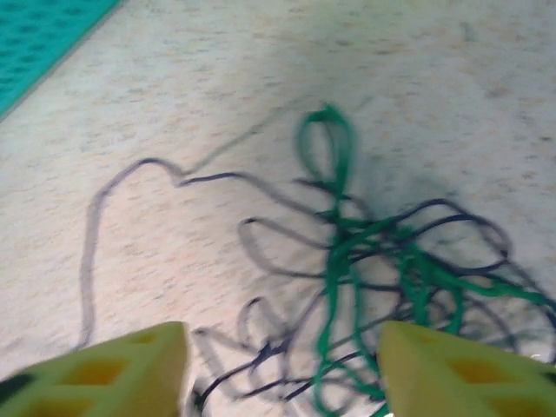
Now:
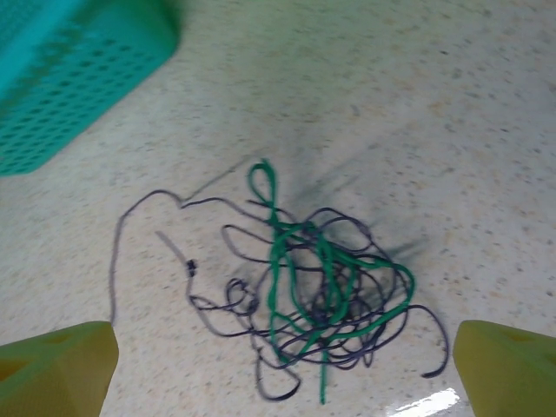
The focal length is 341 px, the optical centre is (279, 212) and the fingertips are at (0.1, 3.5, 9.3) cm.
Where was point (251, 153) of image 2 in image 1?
[286, 105]
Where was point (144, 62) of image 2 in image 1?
out of view
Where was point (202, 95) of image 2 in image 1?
[212, 16]
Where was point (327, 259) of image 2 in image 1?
[420, 281]
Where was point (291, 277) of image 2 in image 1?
[352, 300]
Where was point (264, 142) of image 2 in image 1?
[307, 88]
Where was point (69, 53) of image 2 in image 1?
out of view
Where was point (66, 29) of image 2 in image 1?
out of view
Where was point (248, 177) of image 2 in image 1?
[296, 138]
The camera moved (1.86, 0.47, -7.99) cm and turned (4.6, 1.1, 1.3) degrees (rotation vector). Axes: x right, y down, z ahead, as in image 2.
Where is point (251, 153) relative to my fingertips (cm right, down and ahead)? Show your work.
In image 1: (286, 105)
Lens distortion: small
Without the rotation = (286, 105) rotated by (-4.6, -1.1, -1.3) degrees = (277, 134)
Disparity in x = 277 − 251 = 26 px
Pixels from centre = 277 − 279 = -2 px
Depth = (focal length × move right − pixels from centre × move ahead) ÷ disparity = (341 × 1.86 − (-2) × (-7.99)) ÷ 26 = (634.26 − 15.98) ÷ 26 = 618.28 ÷ 26 = 23.8 cm
Right of the camera = (x − centre x) × depth ÷ focal length = (251 − 279) × 23.8 ÷ 341 = -2.0 cm
Down from the camera = (y − centre y) × depth ÷ focal length = (153 − 212) × 23.8 ÷ 341 = -4.1 cm
From the fingertips = (right, down, depth) − fingertips = (-2.0, -4.1, 23.8) − (0.1, 3.5, 9.3) = (-2.1, -7.6, 14.5) cm
Would closing now pinch that exact spot? no
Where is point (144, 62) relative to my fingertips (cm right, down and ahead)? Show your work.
In image 1: out of view, so can't triangulate
Estimated depth ≈ 24.2 cm
Right of the camera ≈ -9.7 cm
Down from the camera ≈ -10.8 cm
From the fingertips = (right, down, depth) − fingertips = (-9.7, -10.8, 24.2) − (0.1, 3.5, 9.3) = (-9.8, -14.3, 14.9) cm
Would closing now pinch that exact spot? no
